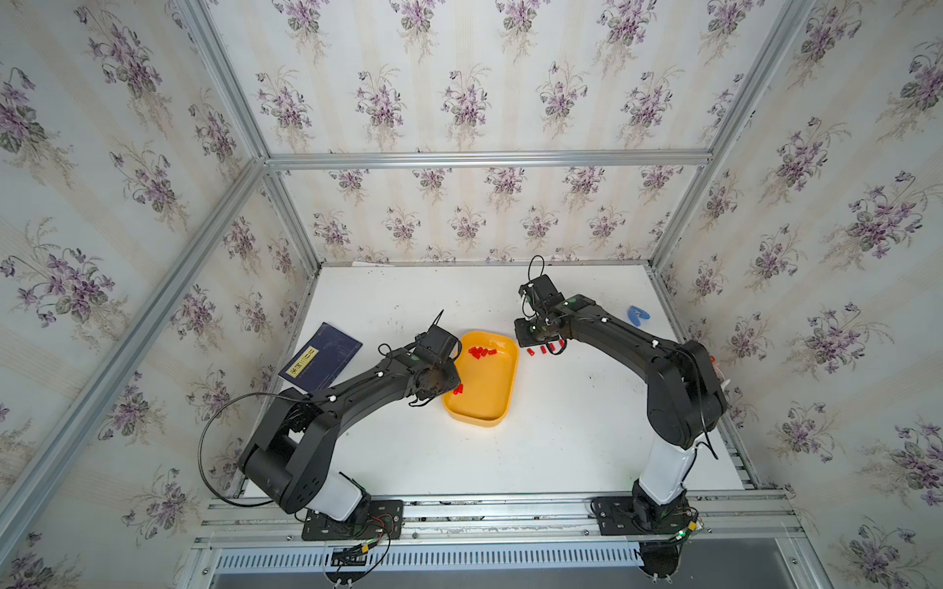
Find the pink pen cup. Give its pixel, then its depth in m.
(718, 371), 0.851 m
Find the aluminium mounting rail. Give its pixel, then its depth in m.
(733, 517), 0.769 m
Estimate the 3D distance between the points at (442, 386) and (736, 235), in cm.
85.4
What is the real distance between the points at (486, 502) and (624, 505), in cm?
29.1
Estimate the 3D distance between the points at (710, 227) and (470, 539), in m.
1.011
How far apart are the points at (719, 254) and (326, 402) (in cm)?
105.3
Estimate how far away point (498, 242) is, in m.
1.212
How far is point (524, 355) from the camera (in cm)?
99.6
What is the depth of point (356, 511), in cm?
64.6
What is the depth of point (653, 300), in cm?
114.5
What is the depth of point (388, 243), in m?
1.195
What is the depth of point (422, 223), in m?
1.155
